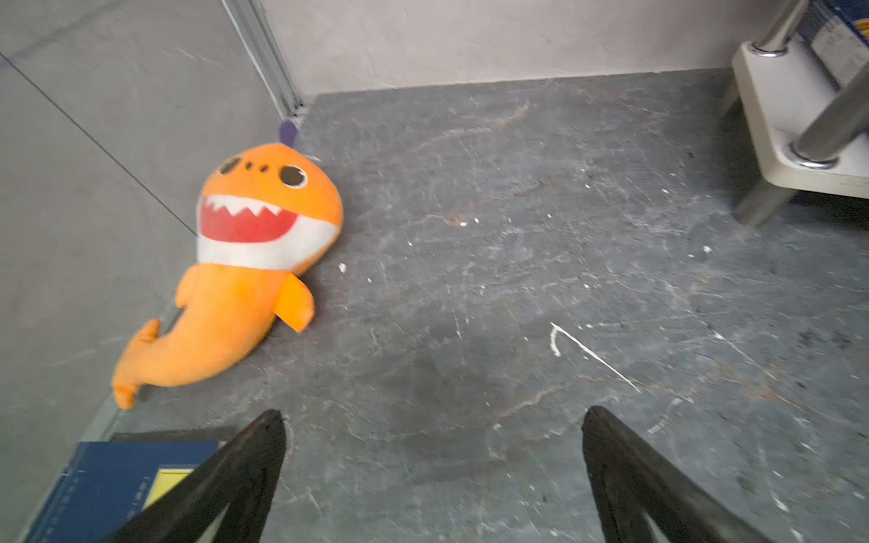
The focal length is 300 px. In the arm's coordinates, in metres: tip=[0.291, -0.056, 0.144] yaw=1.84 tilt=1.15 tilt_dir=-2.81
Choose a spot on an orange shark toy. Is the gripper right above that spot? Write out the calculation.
Orange shark toy: pixel (248, 263)
Going straight down, the gripper lands at: (459, 477)
Offset right in the image ≈ -0.153 m
Offset up in the image ≈ 0.127 m
Image right, in the arm's axes = (cos(yaw), sin(yaw)) = (cos(1.84), sin(1.84)) = (-0.266, 0.964)
Image up, in the arm's axes = (-sin(yaw), cos(yaw)) = (-0.964, -0.266)
Move = offset right × image right + offset up × image up = -0.153 × (-0.266, 0.964) + 0.127 × (-0.964, -0.266) = (-0.082, -0.181) m
Target = tip + move = (0.291, -0.056) + (-0.082, -0.181) = (0.209, -0.237) m
Length of the move = √((-0.082)² + (-0.181)²) = 0.199 m
Lined up (within 0.02 m)? 0.199 ≥ 0.02, so no
